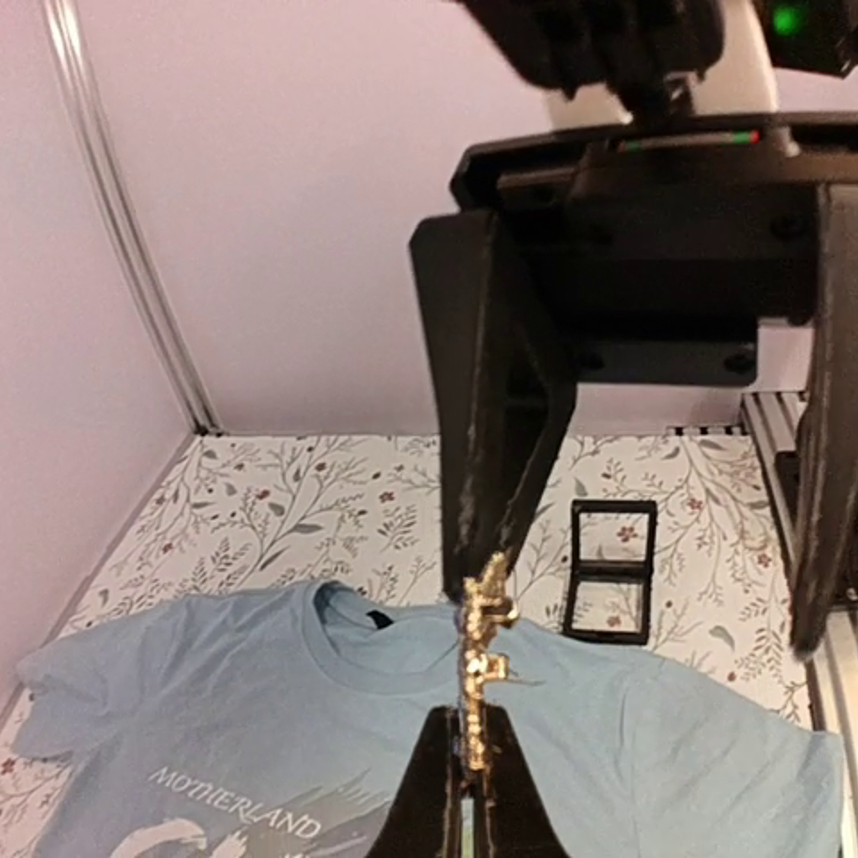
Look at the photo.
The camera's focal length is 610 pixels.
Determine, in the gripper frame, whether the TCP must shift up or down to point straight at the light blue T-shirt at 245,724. Down.
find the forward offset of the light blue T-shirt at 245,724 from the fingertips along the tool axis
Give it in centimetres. Approx. 21.9cm.
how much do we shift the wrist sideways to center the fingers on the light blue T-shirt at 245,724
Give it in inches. Left: 7.0in.
